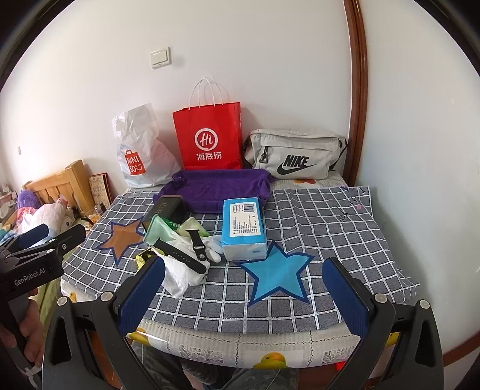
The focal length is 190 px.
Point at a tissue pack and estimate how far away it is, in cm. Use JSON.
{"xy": [244, 240], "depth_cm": 36.6}
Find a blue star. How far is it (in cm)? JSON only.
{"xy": [274, 274], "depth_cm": 35.4}
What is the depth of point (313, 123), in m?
0.685
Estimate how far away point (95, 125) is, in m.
0.683
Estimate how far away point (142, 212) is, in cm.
55.4
